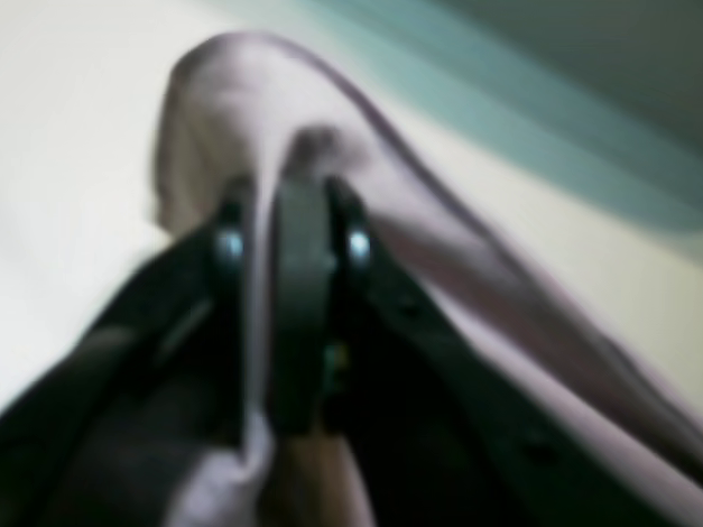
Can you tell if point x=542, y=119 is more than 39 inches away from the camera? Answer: No.
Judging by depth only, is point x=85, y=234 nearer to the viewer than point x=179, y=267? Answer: No.
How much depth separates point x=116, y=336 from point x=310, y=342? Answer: 0.9 inches.
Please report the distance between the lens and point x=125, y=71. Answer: 13.1 inches.
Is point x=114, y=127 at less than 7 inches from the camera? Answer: No.
